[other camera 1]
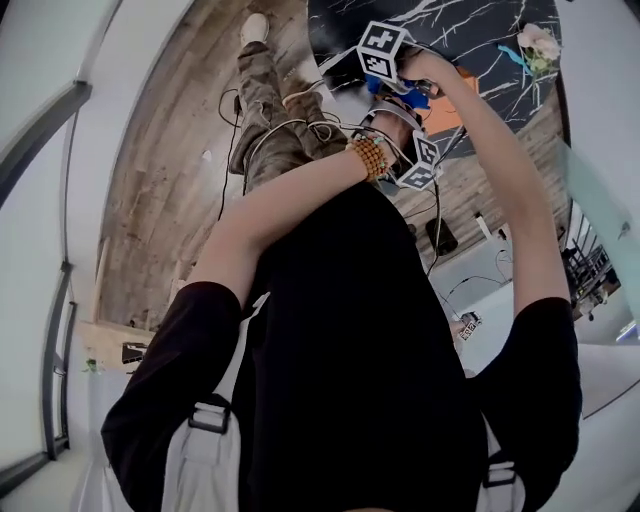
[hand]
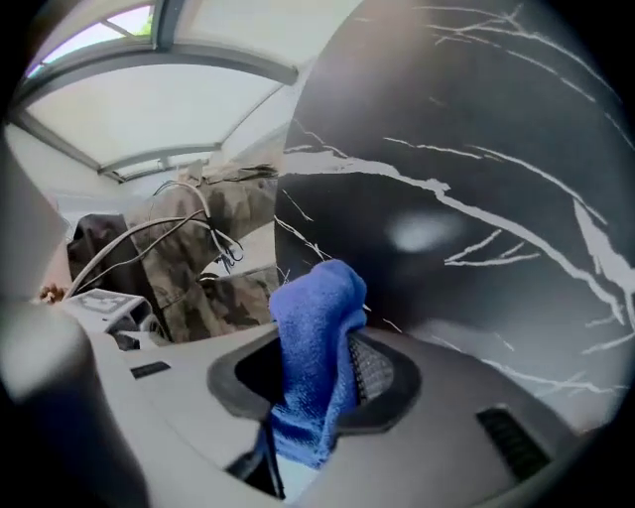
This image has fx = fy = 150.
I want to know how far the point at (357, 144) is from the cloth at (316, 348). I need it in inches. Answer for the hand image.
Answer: About 4.8 inches, straight-line.
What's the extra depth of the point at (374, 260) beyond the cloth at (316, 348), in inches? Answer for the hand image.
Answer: Something like 1.0 inches.
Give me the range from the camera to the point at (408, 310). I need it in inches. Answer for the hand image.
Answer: It's 3.5 inches away.
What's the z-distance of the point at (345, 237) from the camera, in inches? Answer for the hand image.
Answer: It's roughly 4.3 inches from the lens.
